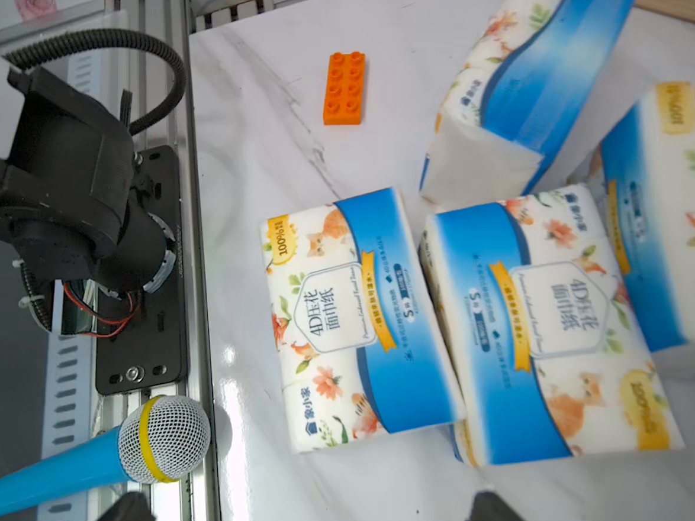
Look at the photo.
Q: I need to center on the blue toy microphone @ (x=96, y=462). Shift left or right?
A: My answer: left.
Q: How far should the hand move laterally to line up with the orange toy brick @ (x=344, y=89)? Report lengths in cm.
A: Looks like 2.8 cm to the right.
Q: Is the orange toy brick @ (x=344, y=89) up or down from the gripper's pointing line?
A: In the tool frame, the vertical direction toward the orange toy brick @ (x=344, y=89) is up.
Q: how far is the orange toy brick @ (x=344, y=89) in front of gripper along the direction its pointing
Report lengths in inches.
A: 12.4 in ahead.
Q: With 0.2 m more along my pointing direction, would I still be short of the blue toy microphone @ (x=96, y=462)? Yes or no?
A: No
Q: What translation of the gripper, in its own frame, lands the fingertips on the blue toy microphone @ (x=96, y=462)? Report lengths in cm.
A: Shift 13.6 cm to the left, 11.6 cm down and 11.8 cm forward.
